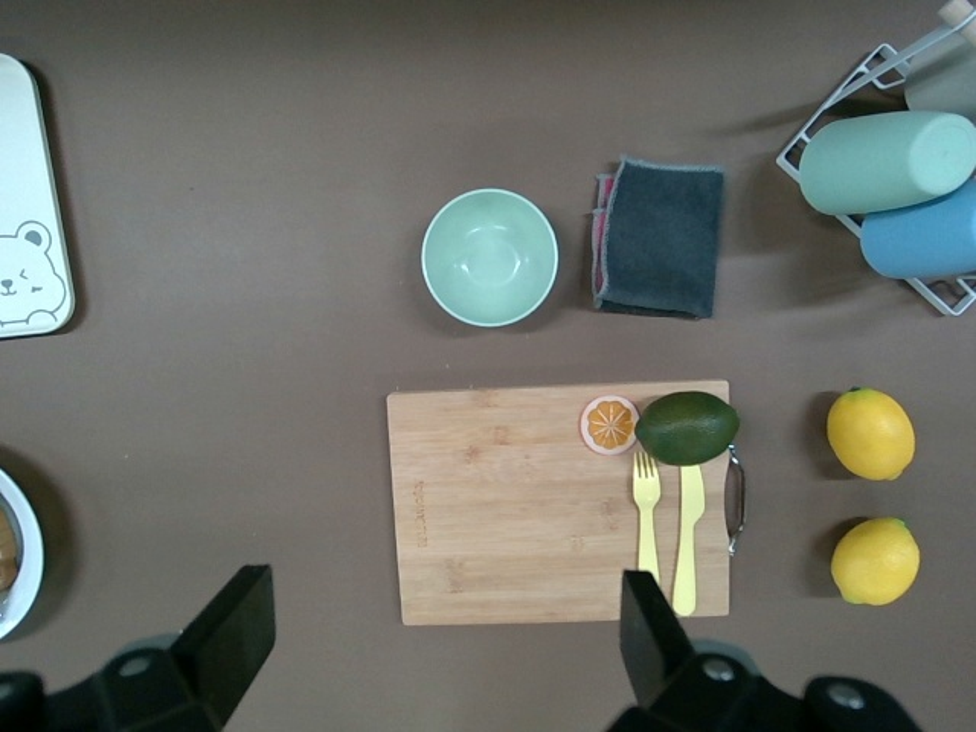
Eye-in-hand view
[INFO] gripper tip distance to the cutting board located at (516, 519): 17 inches.
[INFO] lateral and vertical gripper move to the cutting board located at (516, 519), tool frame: 2 inches to the right / 5 inches down.
